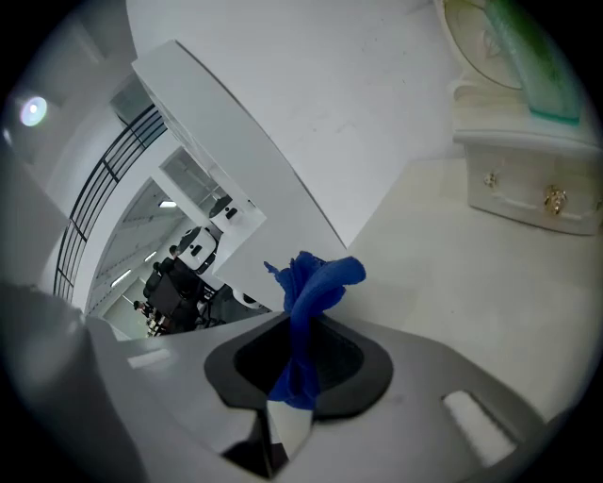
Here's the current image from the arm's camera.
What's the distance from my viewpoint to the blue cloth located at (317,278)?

10.2 cm.

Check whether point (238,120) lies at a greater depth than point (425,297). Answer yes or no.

Yes.

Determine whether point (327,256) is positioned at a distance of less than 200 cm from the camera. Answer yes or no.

Yes.

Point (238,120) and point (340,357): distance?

76.7 cm.

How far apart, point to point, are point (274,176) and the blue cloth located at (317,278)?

61.3 cm.

